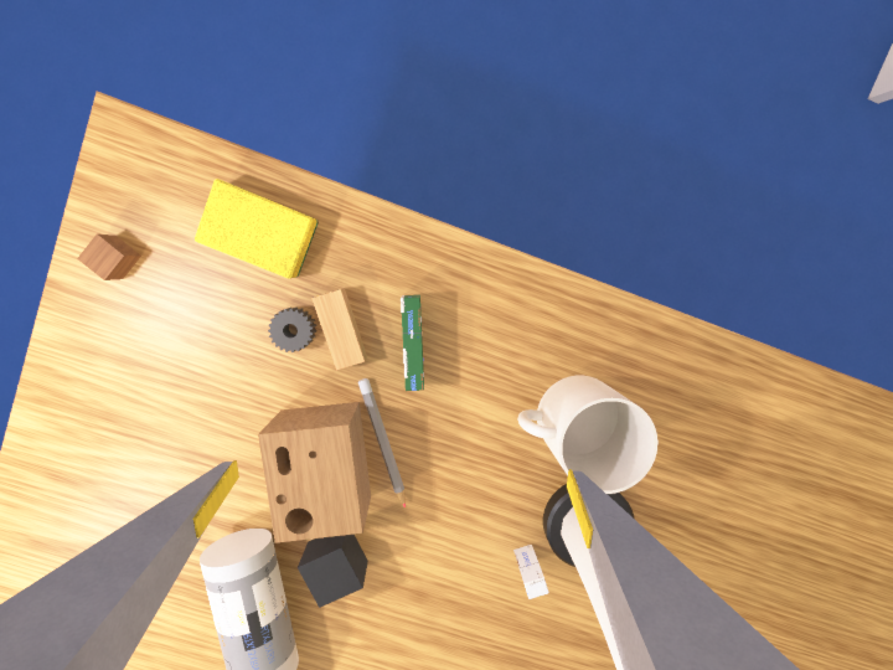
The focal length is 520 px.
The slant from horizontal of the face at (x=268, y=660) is 33 deg.
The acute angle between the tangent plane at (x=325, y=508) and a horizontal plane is 0 deg.
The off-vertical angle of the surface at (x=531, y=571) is 0 deg.
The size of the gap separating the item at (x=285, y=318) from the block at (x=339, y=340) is 9 mm.
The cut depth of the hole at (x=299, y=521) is 35 mm.
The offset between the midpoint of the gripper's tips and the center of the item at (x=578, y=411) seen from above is 192 mm.
